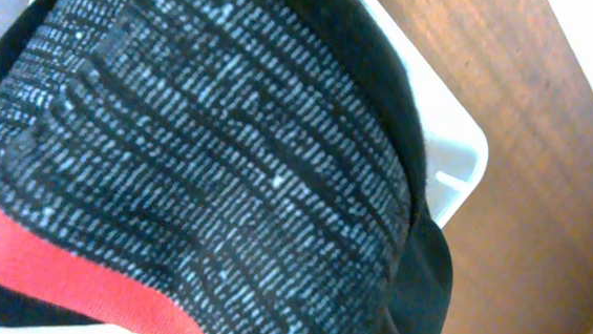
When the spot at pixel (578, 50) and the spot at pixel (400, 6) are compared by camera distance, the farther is the spot at pixel (578, 50).
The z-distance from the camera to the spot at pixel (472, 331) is 477 mm.
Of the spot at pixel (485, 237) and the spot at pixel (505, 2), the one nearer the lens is the spot at pixel (505, 2).
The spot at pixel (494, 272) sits 463 mm from the camera.
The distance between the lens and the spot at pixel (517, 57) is 388 mm.
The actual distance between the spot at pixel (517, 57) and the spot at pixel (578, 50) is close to 101 mm.
